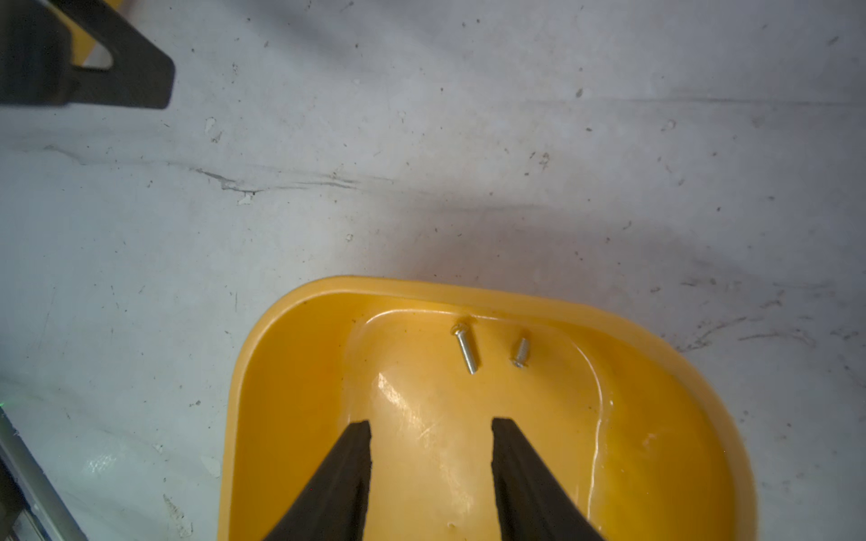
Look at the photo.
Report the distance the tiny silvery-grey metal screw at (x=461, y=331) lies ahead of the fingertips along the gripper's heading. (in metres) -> Estimated 0.06 m.
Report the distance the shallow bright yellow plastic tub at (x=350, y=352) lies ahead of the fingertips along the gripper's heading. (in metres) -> Estimated 0.07 m.
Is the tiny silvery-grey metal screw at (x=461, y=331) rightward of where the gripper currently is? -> Yes.
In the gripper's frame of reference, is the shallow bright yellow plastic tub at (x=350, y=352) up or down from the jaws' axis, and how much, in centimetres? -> The gripper should go 3 cm down.
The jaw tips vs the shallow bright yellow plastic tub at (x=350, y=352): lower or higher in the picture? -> In the picture, the jaw tips appear lower than the shallow bright yellow plastic tub at (x=350, y=352).
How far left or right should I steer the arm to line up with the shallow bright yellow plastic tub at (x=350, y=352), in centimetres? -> Close to 4 cm to the left.
